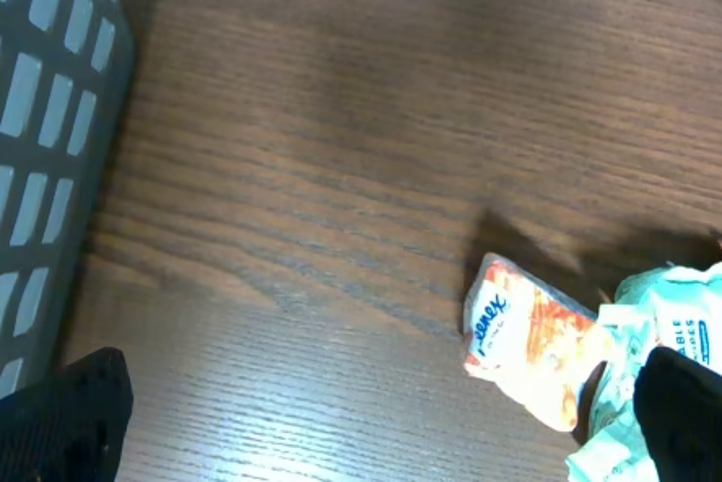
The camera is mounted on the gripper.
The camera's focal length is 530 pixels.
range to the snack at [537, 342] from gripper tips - 13.9 cm.
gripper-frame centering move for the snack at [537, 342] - 6.4 cm to the right, 7.9 cm down.
